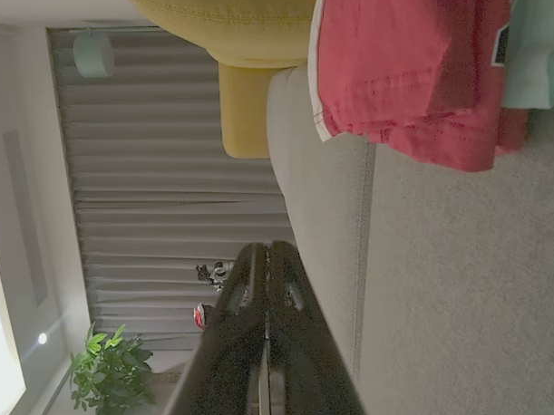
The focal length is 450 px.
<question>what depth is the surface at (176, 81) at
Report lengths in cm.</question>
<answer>about 374.5 cm</answer>
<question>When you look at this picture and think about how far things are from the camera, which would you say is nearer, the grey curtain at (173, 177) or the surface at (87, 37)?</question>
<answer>the surface at (87, 37)</answer>
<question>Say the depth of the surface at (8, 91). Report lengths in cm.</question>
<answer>about 343.0 cm</answer>
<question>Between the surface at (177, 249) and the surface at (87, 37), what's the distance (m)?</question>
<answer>about 1.912 m</answer>
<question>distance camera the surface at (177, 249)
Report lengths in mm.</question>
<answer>about 4111 mm</answer>
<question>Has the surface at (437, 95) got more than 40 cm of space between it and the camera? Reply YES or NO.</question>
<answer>NO</answer>
